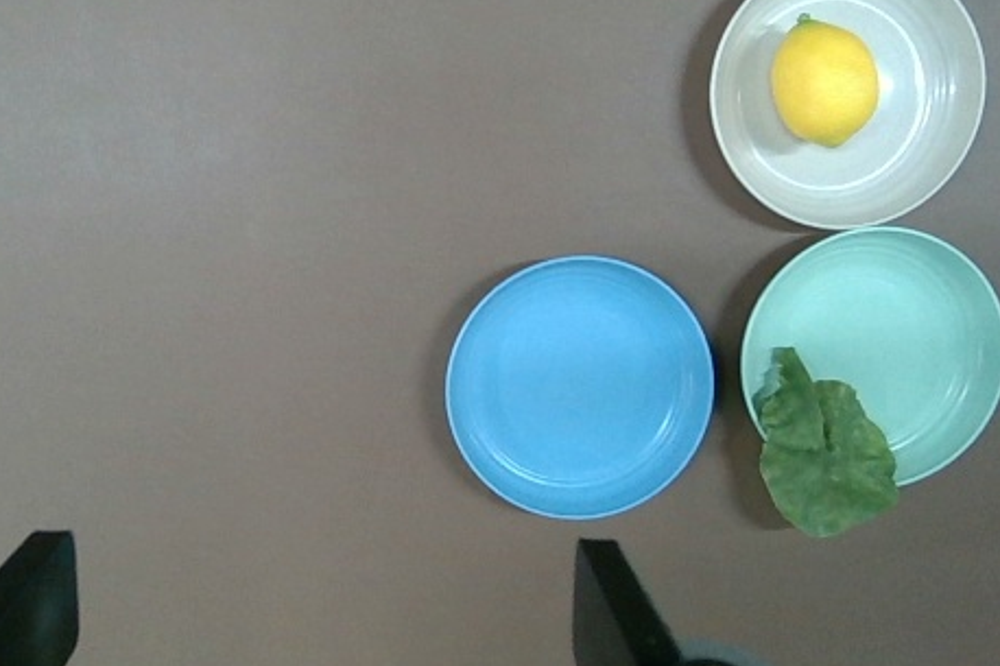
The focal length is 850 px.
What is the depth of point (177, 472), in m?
0.654
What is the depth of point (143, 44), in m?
0.624
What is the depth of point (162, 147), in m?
0.631
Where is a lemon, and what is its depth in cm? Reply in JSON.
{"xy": [822, 70], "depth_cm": 57.1}
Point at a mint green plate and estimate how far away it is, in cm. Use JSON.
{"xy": [885, 311], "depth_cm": 63.2}
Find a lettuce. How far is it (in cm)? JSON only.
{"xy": [826, 459], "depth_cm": 60.3}
